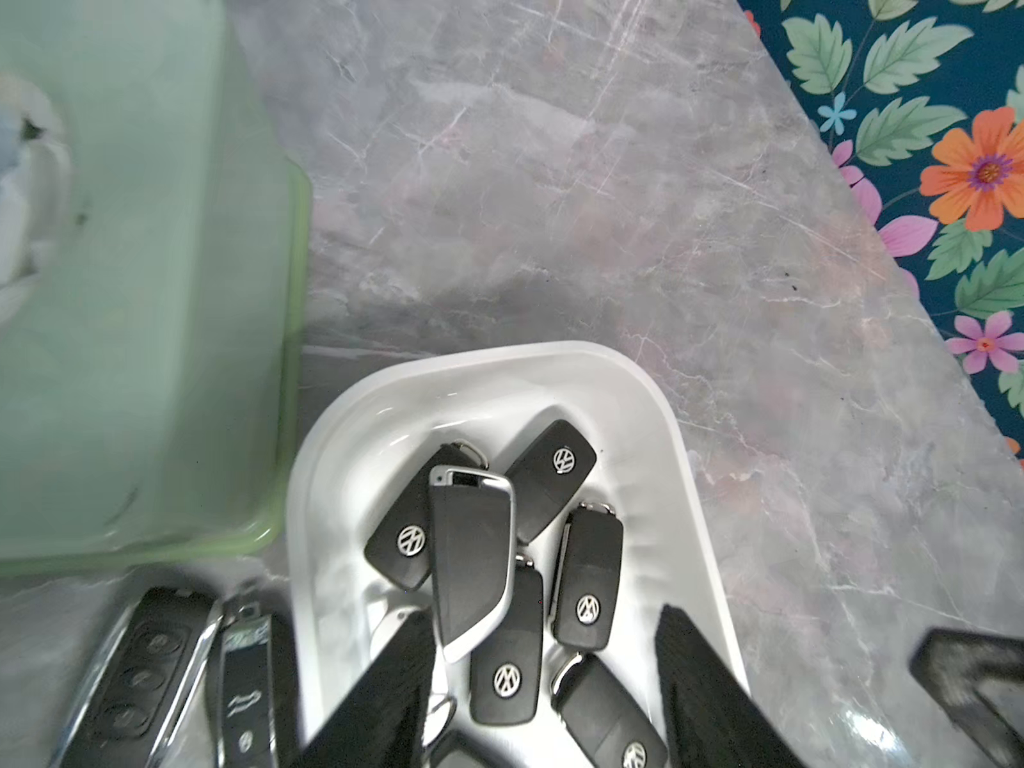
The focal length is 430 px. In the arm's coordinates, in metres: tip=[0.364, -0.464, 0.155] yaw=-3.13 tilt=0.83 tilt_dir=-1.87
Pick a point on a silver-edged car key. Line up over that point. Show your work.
Silver-edged car key: pixel (472, 559)
Spot straight below the gripper: (481, 583)
Gap right in the picture ≈ -0.005 m
Gap up in the picture ≈ 0.009 m
Picture right, in the arm's axes = (cos(yaw), sin(yaw)) = (cos(-3.13), sin(-3.13)) = (-1.000, -0.012)
Picture up, in the arm's axes = (-sin(yaw), cos(yaw)) = (0.012, -1.000)
Move = gap right * picture right + gap up * picture up = -0.005 * (-1.000, -0.012) + 0.009 * (0.012, -1.000) = (0.005, -0.009) m
New position = tip + move = (0.364, -0.464) + (0.005, -0.009) = (0.369, -0.473) m
Distance to move = sqrt(0.005^2 + (-0.009)^2) = 0.010 m
Lined up already (within 0.02 m)? 0.010 < 0.02, so yes
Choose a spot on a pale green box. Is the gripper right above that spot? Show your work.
Pale green box: pixel (125, 333)
Spot straight below the gripper: (481, 583)
Gap right in the picture ≈ -0.107 m
Gap up in the picture ≈ 0.067 m
Picture right, in the arm's axes = (cos(yaw), sin(yaw)) = (cos(-3.13), sin(-3.13)) = (-1.000, -0.012)
Picture up, in the arm's axes = (-sin(yaw), cos(yaw)) = (0.012, -1.000)
Move = gap right * picture right + gap up * picture up = -0.107 * (-1.000, -0.012) + 0.067 * (0.012, -1.000) = (0.108, -0.066) m
New position = tip + move = (0.364, -0.464) + (0.108, -0.066) = (0.472, -0.530) m
Distance to move = sqrt(0.108^2 + (-0.066)^2) = 0.127 m
Lined up (within 0.02 m)? 0.127 >= 0.02, so no
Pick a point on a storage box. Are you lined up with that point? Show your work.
Storage box: pixel (639, 442)
Spot straight below the gripper: (481, 583)
Gap right in the picture ≈ 0.078 m
Gap up in the picture ≈ 0.061 m
Picture right, in the arm's axes = (cos(yaw), sin(yaw)) = (cos(-3.13), sin(-3.13)) = (-1.000, -0.012)
Picture up, in the arm's axes = (-sin(yaw), cos(yaw)) = (0.012, -1.000)
Move = gap right * picture right + gap up * picture up = 0.078 * (-1.000, -0.012) + 0.061 * (0.012, -1.000) = (-0.077, -0.062) m
New position = tip + move = (0.364, -0.464) + (-0.077, -0.062) = (0.287, -0.526) m
Distance to move = sqrt((-0.077)^2 + (-0.062)^2) = 0.099 m
Lined up (within 0.02 m)? 0.099 >= 0.02, so no
